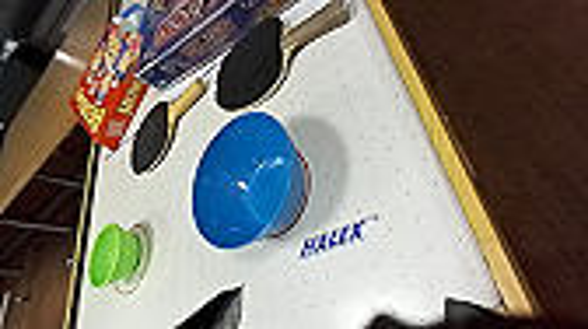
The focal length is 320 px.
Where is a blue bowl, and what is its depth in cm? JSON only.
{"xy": [246, 180], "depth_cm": 41.6}
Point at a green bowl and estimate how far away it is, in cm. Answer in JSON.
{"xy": [113, 253], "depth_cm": 54.3}
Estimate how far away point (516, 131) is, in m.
0.905
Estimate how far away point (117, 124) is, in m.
0.729
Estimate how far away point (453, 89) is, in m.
1.056
